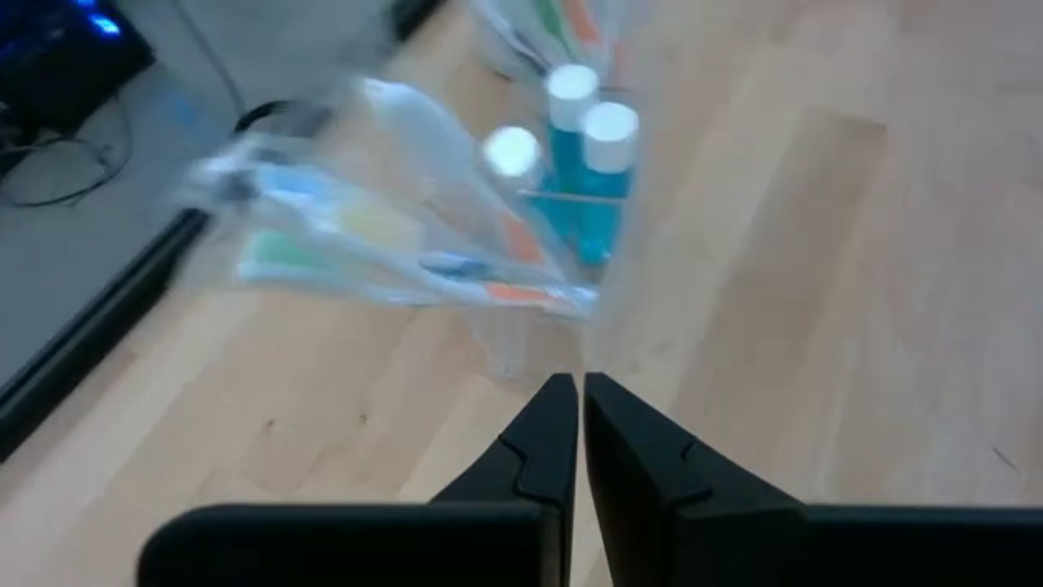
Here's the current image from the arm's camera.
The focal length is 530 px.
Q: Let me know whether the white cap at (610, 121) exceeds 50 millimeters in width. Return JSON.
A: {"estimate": false}
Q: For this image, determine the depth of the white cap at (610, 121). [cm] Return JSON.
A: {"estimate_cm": 21.7}
